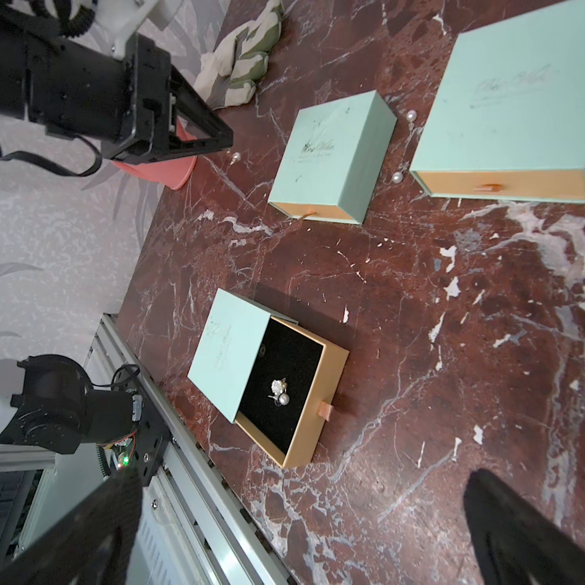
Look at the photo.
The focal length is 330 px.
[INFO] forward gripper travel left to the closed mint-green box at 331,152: 23.1 centimetres
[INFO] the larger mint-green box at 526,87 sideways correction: Right by 12.1 centimetres
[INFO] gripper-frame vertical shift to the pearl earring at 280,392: Down by 9.5 centimetres
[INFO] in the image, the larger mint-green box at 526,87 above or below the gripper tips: Above
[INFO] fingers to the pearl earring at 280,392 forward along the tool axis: 14.0 centimetres
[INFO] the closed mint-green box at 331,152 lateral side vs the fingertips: Right
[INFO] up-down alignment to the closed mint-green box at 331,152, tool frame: Up by 6.4 centimetres
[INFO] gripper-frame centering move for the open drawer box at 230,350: Left by 6.5 centimetres / down by 8.9 centimetres
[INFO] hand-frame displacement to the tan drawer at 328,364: Right by 2.0 centimetres / down by 6.2 centimetres / forward by 13.1 centimetres
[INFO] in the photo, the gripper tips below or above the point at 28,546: Above
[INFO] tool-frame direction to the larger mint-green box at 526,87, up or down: Up
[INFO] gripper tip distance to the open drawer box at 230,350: 21.5 centimetres
